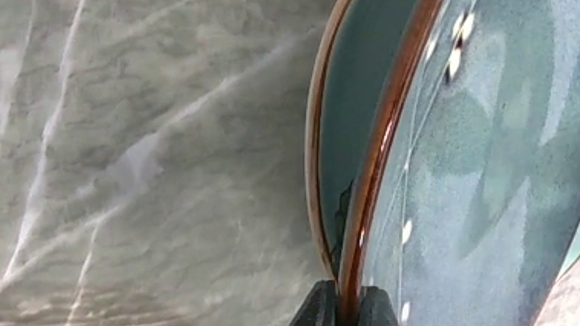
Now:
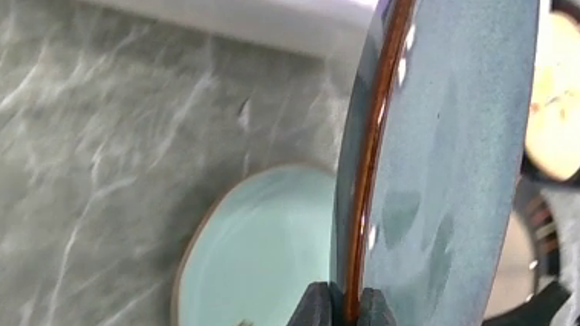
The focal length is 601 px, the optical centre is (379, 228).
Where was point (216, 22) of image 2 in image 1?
out of view
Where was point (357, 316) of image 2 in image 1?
on the gripper
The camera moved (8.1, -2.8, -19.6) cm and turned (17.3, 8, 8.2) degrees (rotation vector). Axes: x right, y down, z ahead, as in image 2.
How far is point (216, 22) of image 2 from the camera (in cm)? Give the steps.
Match in image 1: out of view, so can't triangulate
Depth by eye ≈ 35.3 cm
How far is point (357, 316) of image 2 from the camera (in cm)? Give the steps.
Match in image 1: it moves with the camera, so can't triangulate
Depth by eye ≈ 12.1 cm
